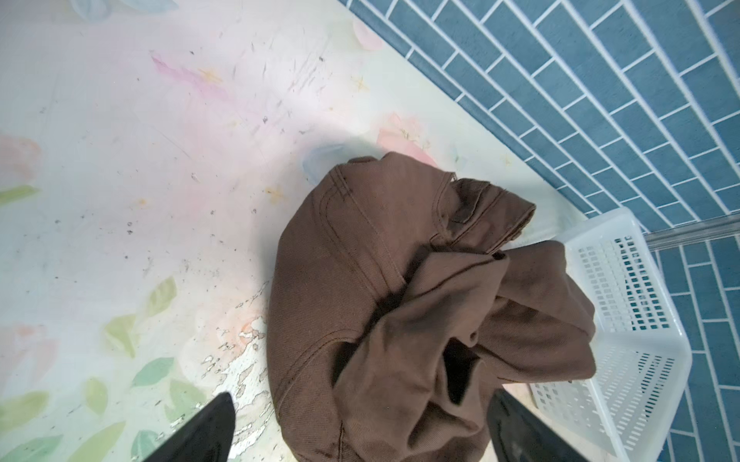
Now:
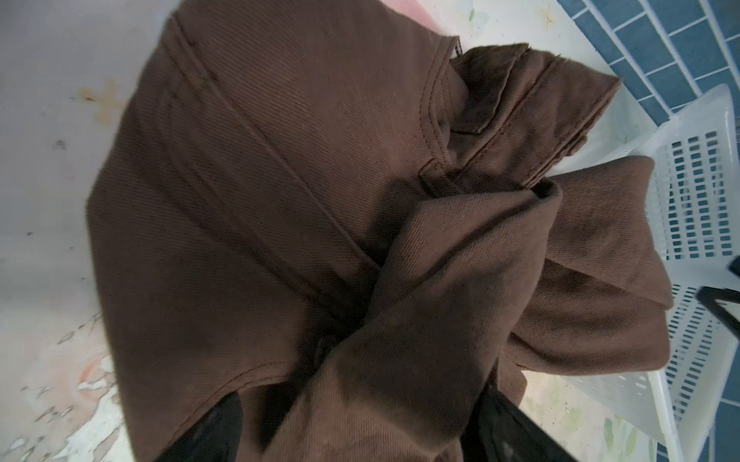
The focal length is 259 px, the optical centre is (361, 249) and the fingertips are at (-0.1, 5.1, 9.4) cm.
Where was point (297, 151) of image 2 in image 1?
[379, 223]
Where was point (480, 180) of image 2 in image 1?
[464, 248]
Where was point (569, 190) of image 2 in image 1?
[514, 257]
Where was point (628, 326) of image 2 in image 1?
[563, 344]
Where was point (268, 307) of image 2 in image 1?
[352, 297]
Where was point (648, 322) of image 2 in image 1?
[575, 340]
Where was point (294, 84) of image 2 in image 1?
[382, 195]
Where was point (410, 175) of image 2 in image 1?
[425, 240]
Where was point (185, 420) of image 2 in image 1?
[304, 351]
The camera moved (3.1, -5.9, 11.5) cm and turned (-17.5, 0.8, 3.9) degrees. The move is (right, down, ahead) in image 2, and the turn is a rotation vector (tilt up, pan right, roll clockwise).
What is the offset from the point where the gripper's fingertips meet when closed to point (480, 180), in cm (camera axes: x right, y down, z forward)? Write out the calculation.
Match in image 1: (464, 248)
Lens distortion: small, but non-square pixels can throw off triangulation
Depth ~ 15.1 cm
Right of the camera ~ 7.0 cm
Down from the camera ~ -3.8 cm
Offset = (right, down, depth) - fingertips = (7.0, -3.8, 15.1) - (-0.1, 5.1, 9.4) = (7.1, -8.9, 5.7) cm
Between the fingers? no
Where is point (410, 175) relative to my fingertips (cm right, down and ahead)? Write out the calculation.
Match in image 1: (425, 240)
Lens distortion: small, but non-square pixels can throw off triangulation
Depth ~ 14.2 cm
Right of the camera ~ 2.7 cm
Down from the camera ~ -3.8 cm
Offset = (right, down, depth) - fingertips = (2.7, -3.8, 14.2) - (-0.1, 5.1, 9.4) = (2.8, -8.9, 4.8) cm
Between the fingers? no
